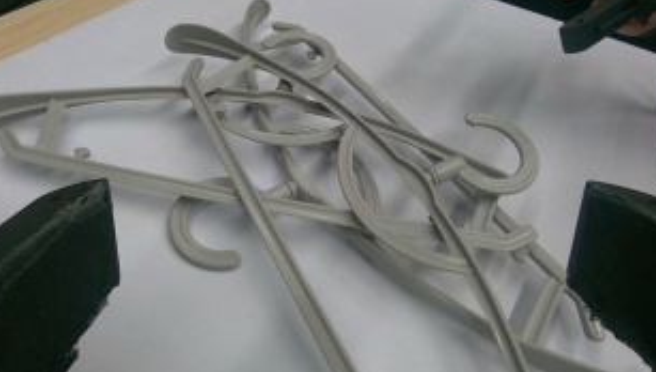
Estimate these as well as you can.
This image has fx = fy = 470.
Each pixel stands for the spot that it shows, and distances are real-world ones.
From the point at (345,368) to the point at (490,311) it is 8.2cm.
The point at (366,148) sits 36.4cm from the camera.
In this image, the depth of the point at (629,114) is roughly 44.6cm.
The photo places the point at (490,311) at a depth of 25.1cm.
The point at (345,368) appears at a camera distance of 23.8cm.
